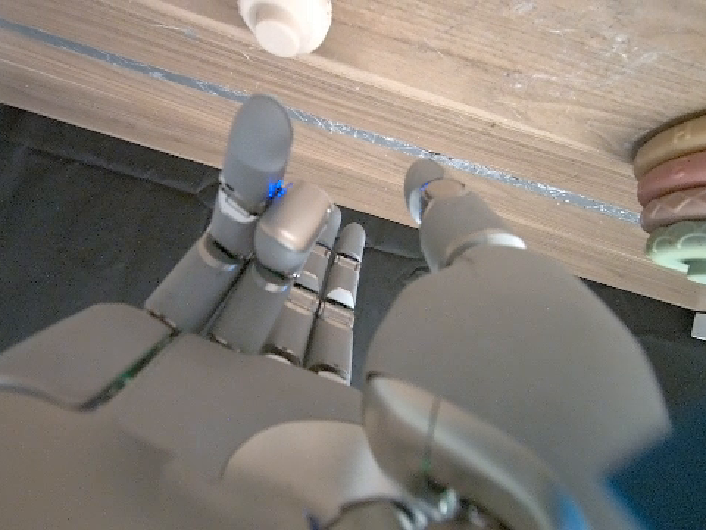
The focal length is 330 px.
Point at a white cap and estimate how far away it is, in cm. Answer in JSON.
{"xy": [290, 22], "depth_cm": 16.7}
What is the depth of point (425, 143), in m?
0.289
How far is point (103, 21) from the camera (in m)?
0.245
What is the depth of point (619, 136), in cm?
21.5
